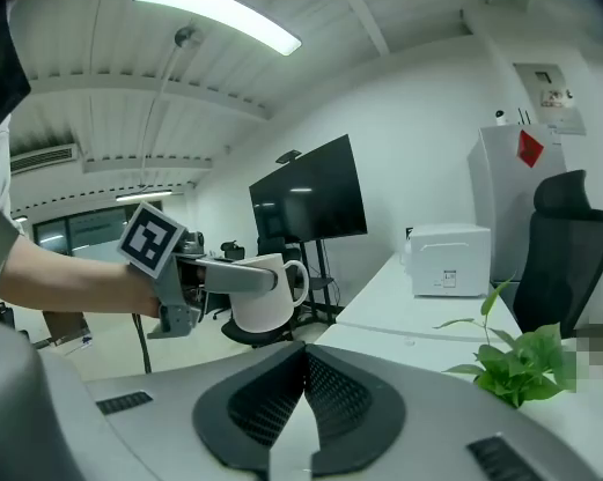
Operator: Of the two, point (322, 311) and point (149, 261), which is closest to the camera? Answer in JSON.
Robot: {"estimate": "point (149, 261)"}
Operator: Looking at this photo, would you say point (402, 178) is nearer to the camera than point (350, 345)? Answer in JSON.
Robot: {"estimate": false}
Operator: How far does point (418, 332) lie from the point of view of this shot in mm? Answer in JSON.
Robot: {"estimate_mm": 399}
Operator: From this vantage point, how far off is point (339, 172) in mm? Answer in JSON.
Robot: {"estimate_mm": 1170}
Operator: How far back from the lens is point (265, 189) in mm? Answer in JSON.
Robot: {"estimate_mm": 1683}
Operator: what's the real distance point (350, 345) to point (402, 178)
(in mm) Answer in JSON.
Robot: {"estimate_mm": 1441}
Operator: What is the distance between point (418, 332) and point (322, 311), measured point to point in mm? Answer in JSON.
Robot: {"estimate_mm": 1753}
